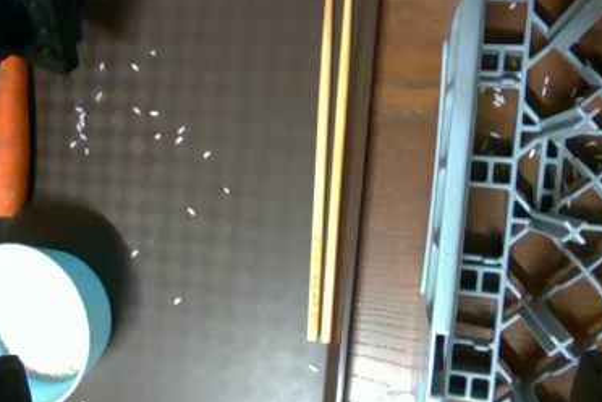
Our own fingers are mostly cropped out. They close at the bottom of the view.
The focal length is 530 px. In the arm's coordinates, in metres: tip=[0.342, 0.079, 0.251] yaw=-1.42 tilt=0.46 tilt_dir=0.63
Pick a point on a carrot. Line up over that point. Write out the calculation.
Carrot: pixel (5, 183)
Spot straight below the gripper: (394, 250)
Gap right in the image ≈ -0.281 m
Gap up in the image ≈ 0.042 m
Image right, in the arm's axes = (cos(yaw), sin(yaw)) = (cos(-1.42), sin(-1.42)) = (0.150, -0.989)
Image up, in the arm's axes = (-sin(yaw), cos(yaw)) = (0.989, 0.150)
Move = gap right * image right + gap up * image up = -0.281 * (0.150, -0.989) + 0.042 * (0.989, 0.150) = (-0.001, 0.284) m
New position = tip + move = (0.342, 0.079) + (-0.001, 0.284) = (0.341, 0.363) m
Distance to move = sqrt((-0.001)^2 + 0.284^2) = 0.284 m
Lined up already (within 0.02 m)? 0.284 >= 0.02, so no
